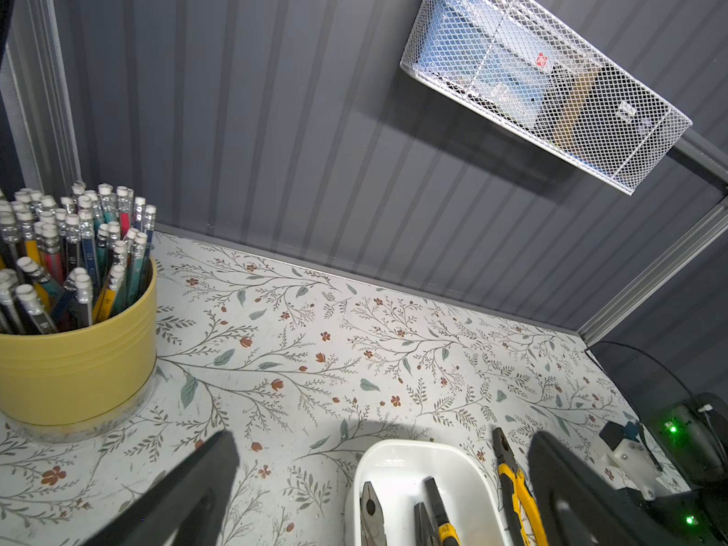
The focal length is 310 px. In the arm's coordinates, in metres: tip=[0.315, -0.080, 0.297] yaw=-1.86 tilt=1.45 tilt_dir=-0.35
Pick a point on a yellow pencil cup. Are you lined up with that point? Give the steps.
Yellow pencil cup: at (67, 383)
Where the gripper would land if lowered straight down: below the picture
Gap right in the picture ≈ -0.174 m
Gap up in the picture ≈ 0.093 m
Picture right, in the arm's axes = (cos(yaw), sin(yaw)) = (cos(-1.86), sin(-1.86)) = (-0.285, -0.958)
Picture up, in the arm's axes = (-sin(yaw), cos(yaw)) = (0.958, -0.285)
Move = gap right × picture right + gap up × picture up = -0.174 × (-0.285, -0.958) + 0.093 × (0.958, -0.285) = (0.139, 0.140) m
Target = tip + move = (0.315, -0.080) + (0.139, 0.140) = (0.454, 0.060) m
Distance to move = √(0.139² + 0.140²) = 0.197 m
Lined up (within 0.02 m)? 0.197 ≥ 0.02, so no
